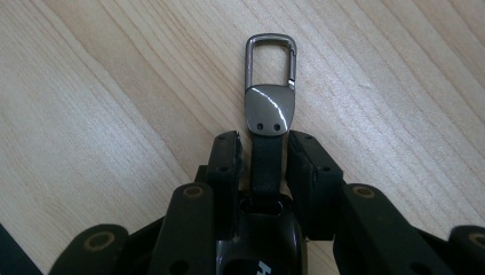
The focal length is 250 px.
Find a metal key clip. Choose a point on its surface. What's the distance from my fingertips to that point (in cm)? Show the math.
Where the fingertips would meet: pixel (261, 151), depth ≈ 11.2 cm
Metal key clip: pixel (270, 97), depth ≈ 8.5 cm
Forward = object depth - fingertip depth = 8.5 - 11.2 = -2.7 cm
Right of the fingertips ≈ 0.1 cm
Down from the fingertips ≈ -2.0 cm
Distance = √(forward² + right² + down²) = √((-2.7)² + 0.1² + (-2.0)²) = 3.4 cm
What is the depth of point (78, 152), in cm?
11.6
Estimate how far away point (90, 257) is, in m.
0.051
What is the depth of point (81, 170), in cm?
11.6
